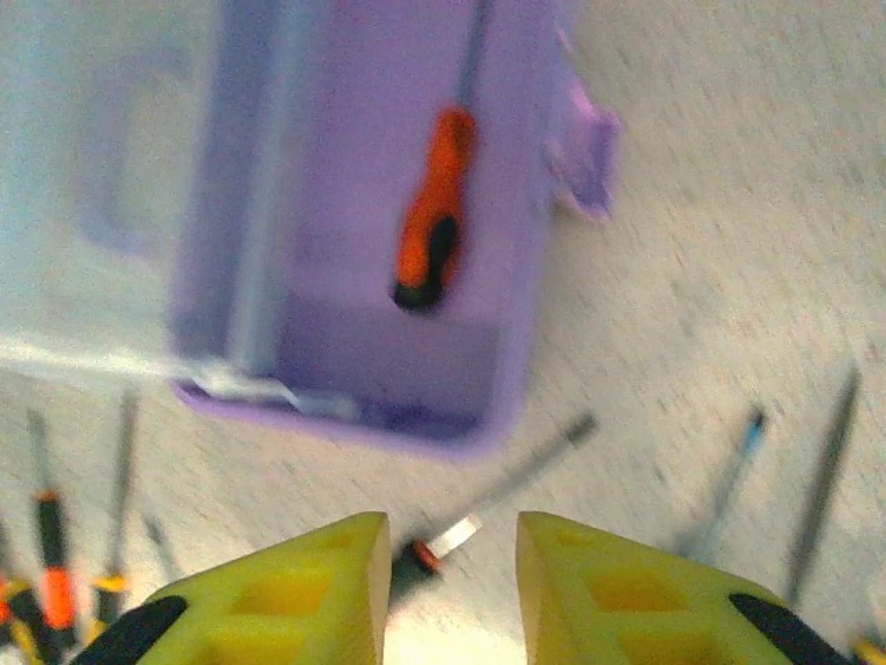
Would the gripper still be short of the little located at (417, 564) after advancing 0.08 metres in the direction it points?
yep

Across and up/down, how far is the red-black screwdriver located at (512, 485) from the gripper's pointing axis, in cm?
right by 3.1 centimetres, then down by 10.8 centimetres

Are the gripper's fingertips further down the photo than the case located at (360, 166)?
yep

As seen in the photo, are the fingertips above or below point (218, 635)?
above

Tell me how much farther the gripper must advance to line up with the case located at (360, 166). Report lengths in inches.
9.3 inches

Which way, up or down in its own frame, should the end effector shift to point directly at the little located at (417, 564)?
down

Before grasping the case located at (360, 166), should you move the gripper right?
nope

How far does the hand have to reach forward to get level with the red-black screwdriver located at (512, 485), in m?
0.136 metres

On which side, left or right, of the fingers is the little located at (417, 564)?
left

